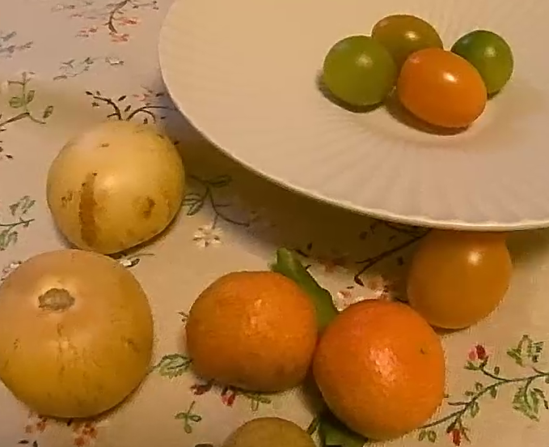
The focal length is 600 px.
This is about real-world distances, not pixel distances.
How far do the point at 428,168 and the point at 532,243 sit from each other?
0.045 meters

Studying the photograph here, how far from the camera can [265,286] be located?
0.164 meters

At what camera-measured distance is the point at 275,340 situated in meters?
0.158

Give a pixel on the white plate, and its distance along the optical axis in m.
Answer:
(239, 128), 0.201 m

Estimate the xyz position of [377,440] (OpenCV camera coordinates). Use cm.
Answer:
(3.0, 6.1, 16.2)

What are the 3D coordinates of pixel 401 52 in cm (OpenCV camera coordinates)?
(5.3, -7.3, 24.3)

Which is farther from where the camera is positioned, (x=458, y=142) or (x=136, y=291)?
(x=458, y=142)

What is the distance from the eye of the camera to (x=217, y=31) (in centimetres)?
24.6

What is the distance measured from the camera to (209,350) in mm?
163

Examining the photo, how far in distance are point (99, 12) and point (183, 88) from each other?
0.149 metres

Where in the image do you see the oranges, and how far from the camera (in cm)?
(377,367), 15.0 cm

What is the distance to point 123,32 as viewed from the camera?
0.305m

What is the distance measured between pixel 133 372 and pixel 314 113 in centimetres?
12.3

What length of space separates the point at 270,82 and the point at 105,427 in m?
0.147

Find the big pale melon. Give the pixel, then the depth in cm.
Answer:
(69, 331), 15.3 cm

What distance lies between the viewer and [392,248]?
210mm

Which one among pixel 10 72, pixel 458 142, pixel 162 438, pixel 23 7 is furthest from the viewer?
pixel 23 7

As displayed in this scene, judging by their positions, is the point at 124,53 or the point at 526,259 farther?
the point at 124,53

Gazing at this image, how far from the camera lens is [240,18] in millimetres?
257

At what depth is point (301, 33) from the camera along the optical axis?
26.7 cm
